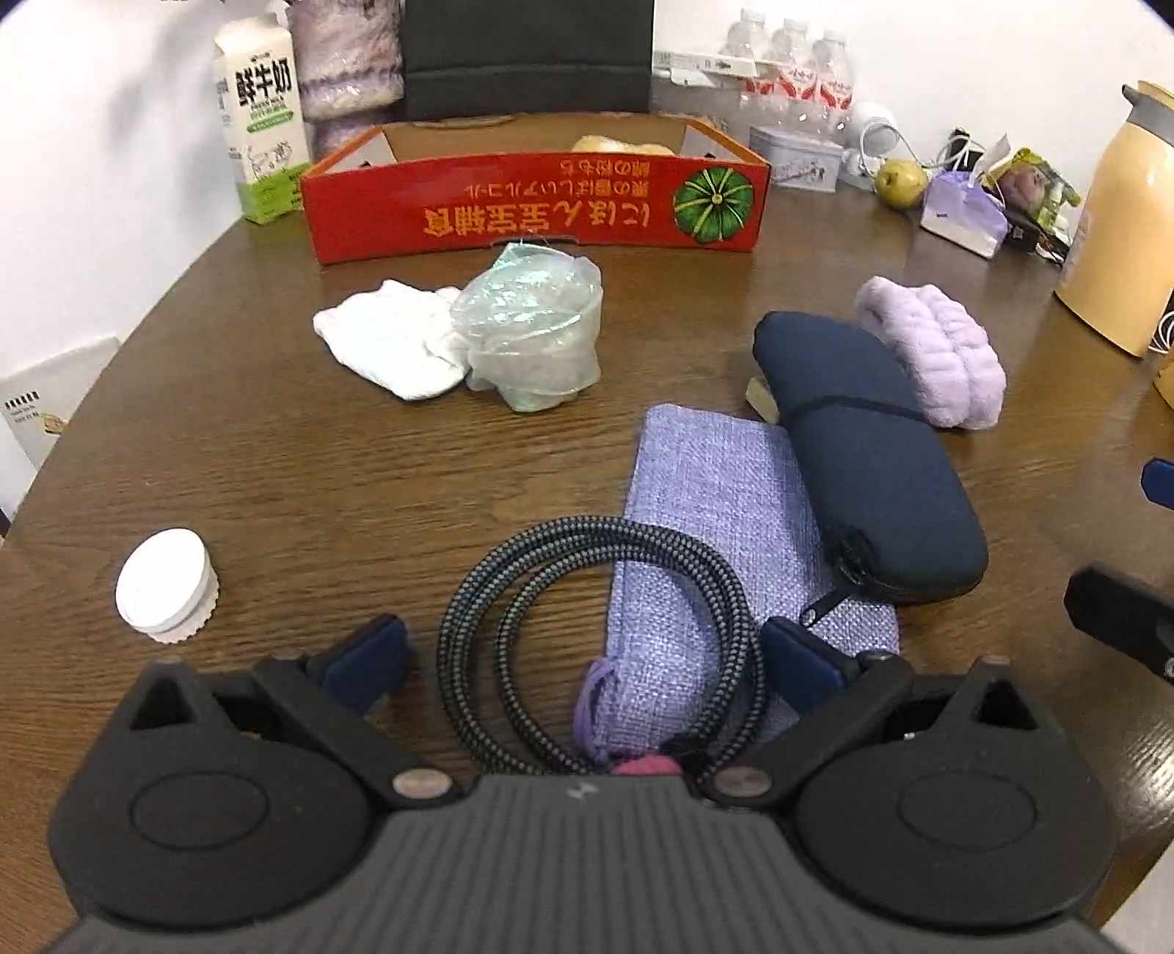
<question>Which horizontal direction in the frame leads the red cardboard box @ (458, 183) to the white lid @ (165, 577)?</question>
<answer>Left.</answer>
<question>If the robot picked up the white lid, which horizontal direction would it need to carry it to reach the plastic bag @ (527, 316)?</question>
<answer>Right.</answer>
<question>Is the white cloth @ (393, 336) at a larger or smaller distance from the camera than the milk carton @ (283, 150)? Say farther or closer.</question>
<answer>Closer.</answer>
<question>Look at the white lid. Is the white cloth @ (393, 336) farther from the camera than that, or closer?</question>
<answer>Farther.</answer>
